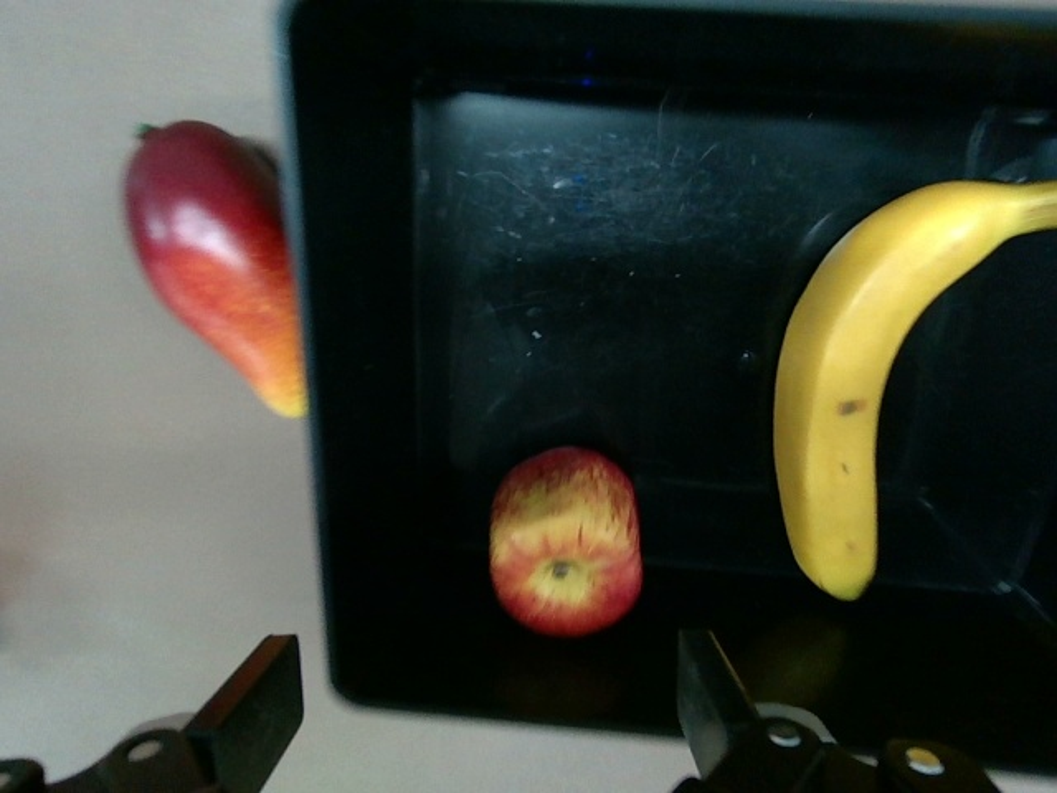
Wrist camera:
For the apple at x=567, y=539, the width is 6.1cm.
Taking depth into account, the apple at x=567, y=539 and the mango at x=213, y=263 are 16.7cm apart.
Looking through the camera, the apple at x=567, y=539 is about 25.1cm away.
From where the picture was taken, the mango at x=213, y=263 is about 23.0cm away.
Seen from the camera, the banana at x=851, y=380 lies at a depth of 24.7cm.
